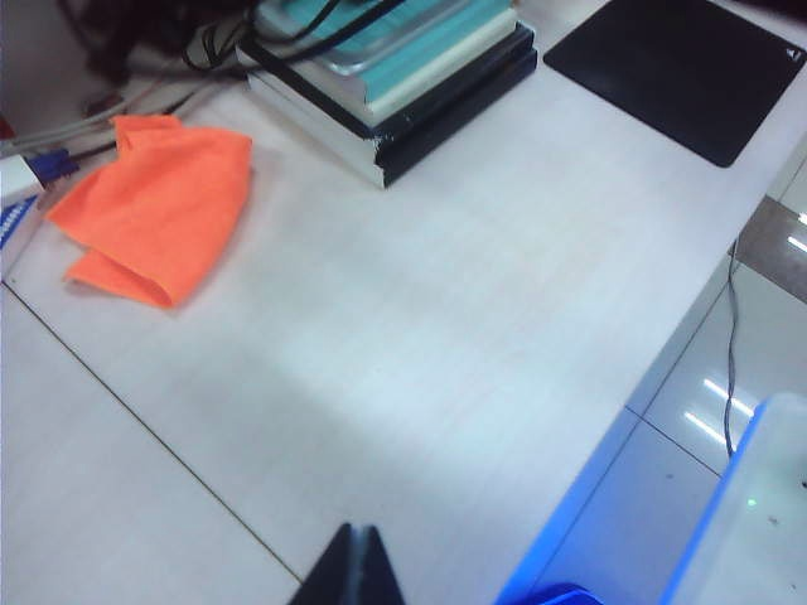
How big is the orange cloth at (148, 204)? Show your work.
True size ~ 14.5 cm
Edges: (80, 183), (231, 231)
Apparent size = sqrt((231 - 80)**2 + (231 - 183)**2) = 158 px
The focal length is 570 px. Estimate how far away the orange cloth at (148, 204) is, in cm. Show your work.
Depth = focal length * true size / apparent size = 570 * 14.5 / 158 = 52.3 cm
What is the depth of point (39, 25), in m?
0.51
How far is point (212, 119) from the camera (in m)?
0.64
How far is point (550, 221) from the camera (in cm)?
61.8
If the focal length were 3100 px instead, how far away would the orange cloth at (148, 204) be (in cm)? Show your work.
Depth = focal length * true size / apparent size = 3100 * 14.5 / 158 = 284.5 cm
